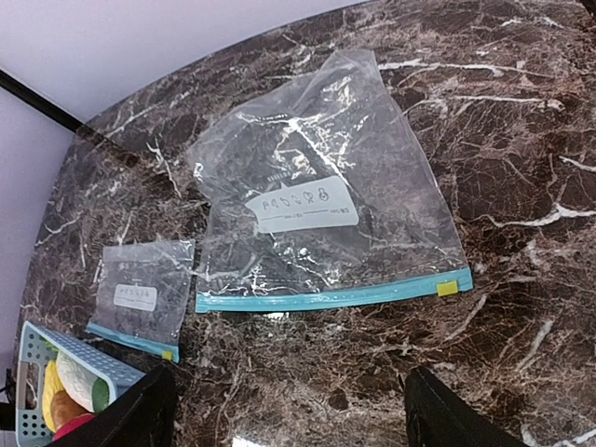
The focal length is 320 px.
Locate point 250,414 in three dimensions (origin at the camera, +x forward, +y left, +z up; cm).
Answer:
(23.6, 3.3, -16.1)

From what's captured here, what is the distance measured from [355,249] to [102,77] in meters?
0.690

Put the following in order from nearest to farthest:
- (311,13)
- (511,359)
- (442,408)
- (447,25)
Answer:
(442,408), (511,359), (447,25), (311,13)

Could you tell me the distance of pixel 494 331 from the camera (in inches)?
6.96

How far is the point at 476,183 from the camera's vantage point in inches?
8.53

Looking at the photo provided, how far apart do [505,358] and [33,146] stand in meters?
1.030

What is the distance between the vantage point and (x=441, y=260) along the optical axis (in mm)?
212

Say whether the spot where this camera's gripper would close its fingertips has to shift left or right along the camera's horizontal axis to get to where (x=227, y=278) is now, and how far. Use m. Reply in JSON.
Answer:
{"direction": "left", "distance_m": 0.059}

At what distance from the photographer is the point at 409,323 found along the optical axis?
0.208m

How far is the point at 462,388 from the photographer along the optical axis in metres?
0.173

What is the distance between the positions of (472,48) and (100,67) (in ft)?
2.304

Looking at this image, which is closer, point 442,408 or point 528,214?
point 442,408

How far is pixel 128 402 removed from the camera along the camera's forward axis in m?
0.067

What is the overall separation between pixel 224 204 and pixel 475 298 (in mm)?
253

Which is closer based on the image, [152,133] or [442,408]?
[442,408]

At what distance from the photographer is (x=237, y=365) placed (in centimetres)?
26.0

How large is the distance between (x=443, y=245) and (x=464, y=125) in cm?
10.9

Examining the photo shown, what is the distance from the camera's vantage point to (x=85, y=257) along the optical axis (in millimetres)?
459

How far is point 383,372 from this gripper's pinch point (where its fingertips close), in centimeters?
13.9

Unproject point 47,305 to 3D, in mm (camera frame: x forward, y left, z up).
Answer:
(493, 480, -161)

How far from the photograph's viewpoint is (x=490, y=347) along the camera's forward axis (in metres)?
0.174

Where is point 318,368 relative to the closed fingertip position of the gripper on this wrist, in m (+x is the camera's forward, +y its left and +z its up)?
(0.134, -0.022, -0.058)

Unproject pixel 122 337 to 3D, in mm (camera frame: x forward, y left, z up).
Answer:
(339, 204, -139)

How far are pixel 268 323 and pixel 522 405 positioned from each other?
0.684 ft

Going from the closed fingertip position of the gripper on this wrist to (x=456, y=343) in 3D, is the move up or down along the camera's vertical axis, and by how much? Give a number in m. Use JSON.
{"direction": "down", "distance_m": 0.029}

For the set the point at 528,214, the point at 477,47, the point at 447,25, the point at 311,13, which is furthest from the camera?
the point at 311,13

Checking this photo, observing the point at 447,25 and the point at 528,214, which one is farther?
the point at 447,25
